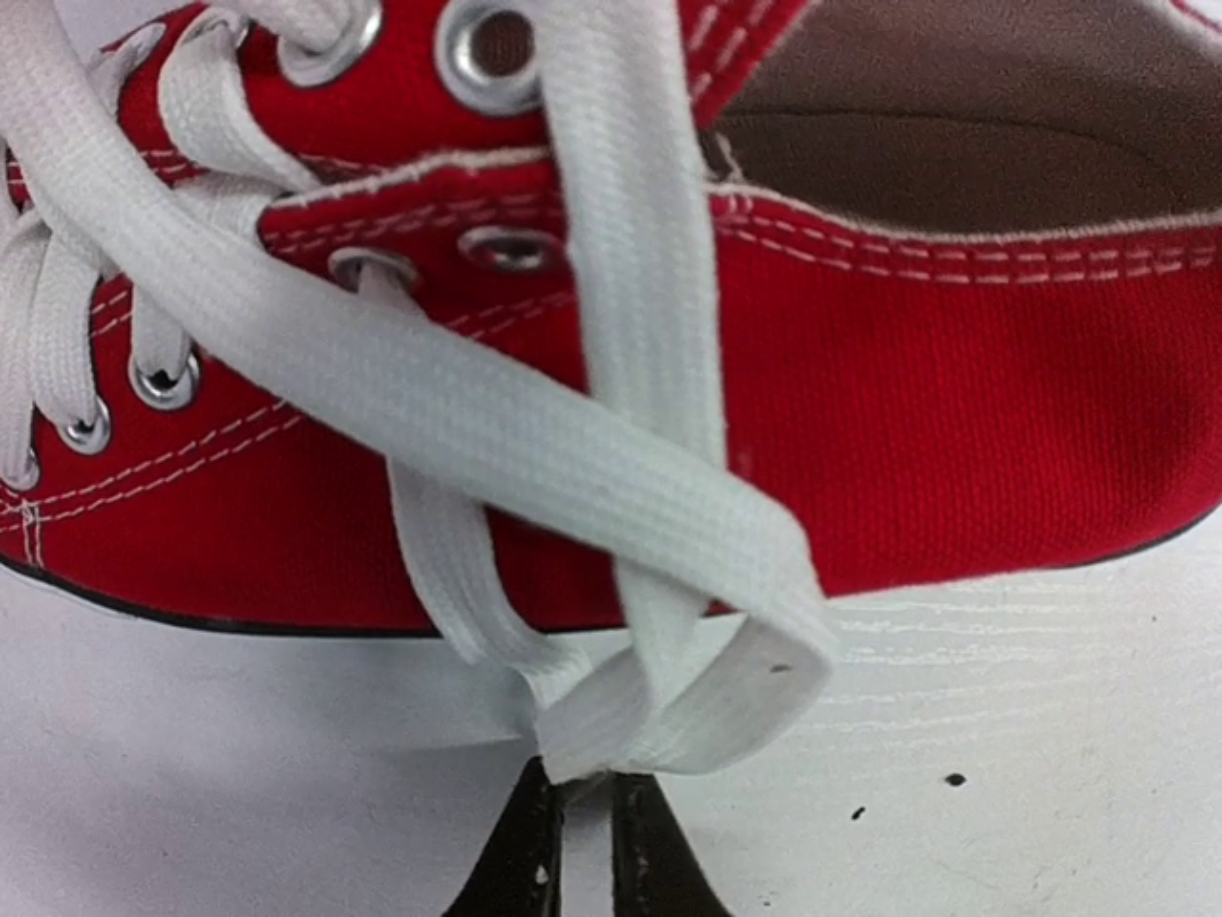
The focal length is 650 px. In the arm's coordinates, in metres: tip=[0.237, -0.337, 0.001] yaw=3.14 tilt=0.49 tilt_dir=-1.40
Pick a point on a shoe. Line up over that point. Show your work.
Shoe: pixel (281, 390)
Going straight down, the gripper lands at: (598, 769)
Error right in the picture ~ -0.021 m
Error up in the picture ~ 0.055 m
Picture right, in the arm's axes = (cos(yaw), sin(yaw)) = (cos(3.14), sin(3.14)) = (-1.000, 0.002)
Picture up, in the arm's axes = (-sin(yaw), cos(yaw)) = (-0.002, -1.000)
Move = error right * picture right + error up * picture up = -0.021 * (-1.000, 0.002) + 0.055 * (-0.002, -1.000) = (0.021, -0.055) m
Goal = tip + move = (0.237, -0.337) + (0.021, -0.055) = (0.258, -0.392) m
Distance to move = sqrt(0.021**2 + (-0.055)**2) = 0.059 m
Lined up before the move (within 0.02 m)? 0.059 >= 0.02, so no
